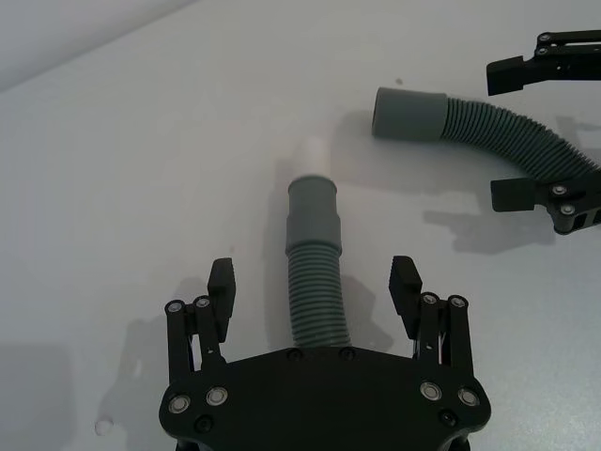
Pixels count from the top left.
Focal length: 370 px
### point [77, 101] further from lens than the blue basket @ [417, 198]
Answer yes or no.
I can't tell, because I don't see any blue basket.

